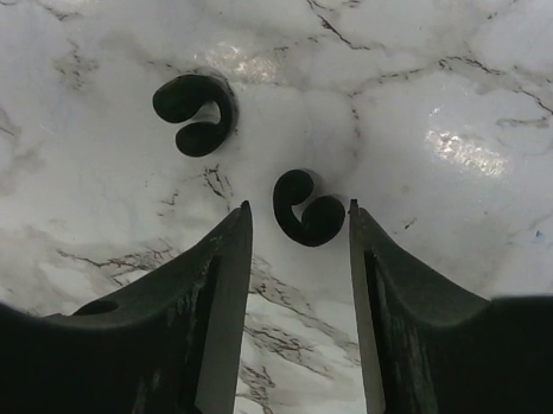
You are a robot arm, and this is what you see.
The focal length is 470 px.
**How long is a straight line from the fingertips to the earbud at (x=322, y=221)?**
1.5 cm

